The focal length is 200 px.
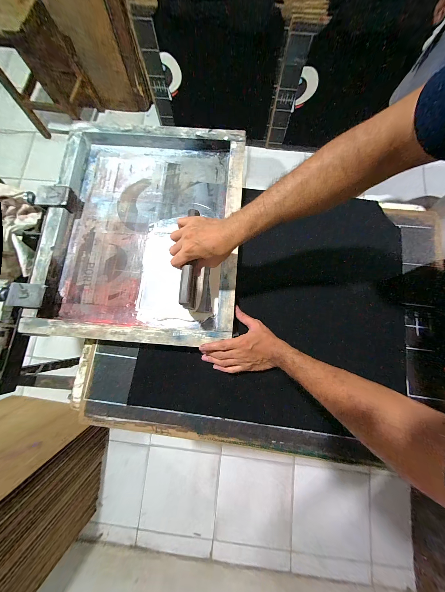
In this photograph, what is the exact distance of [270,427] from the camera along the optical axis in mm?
420

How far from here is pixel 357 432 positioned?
9.79 inches

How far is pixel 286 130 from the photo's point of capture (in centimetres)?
130.1

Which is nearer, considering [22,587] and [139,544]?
[22,587]

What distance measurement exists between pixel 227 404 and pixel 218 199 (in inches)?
19.93

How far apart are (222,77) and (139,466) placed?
7.151ft

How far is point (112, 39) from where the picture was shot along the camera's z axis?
3.810 feet

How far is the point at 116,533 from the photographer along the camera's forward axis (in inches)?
41.97

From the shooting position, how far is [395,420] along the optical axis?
0.23 m

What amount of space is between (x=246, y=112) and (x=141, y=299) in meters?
1.37

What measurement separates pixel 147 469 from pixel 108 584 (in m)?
0.38

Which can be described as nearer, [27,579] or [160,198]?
[160,198]

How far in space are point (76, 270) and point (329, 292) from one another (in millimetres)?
662

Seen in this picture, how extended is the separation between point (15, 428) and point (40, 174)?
1.59m

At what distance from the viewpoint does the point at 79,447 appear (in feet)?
3.04

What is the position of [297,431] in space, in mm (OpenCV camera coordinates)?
(160, 286, 418)

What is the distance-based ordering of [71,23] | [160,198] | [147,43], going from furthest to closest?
1. [71,23]
2. [147,43]
3. [160,198]

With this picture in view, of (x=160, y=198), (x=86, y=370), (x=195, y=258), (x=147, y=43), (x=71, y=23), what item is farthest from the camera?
(x=71, y=23)

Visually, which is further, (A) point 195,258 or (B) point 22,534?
(B) point 22,534

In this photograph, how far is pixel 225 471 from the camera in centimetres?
114.8

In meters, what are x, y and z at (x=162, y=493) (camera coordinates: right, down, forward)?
(-0.330, 1.083, 1.083)

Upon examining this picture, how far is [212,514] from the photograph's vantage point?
1075 mm

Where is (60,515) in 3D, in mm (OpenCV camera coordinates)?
(-712, 964, 867)
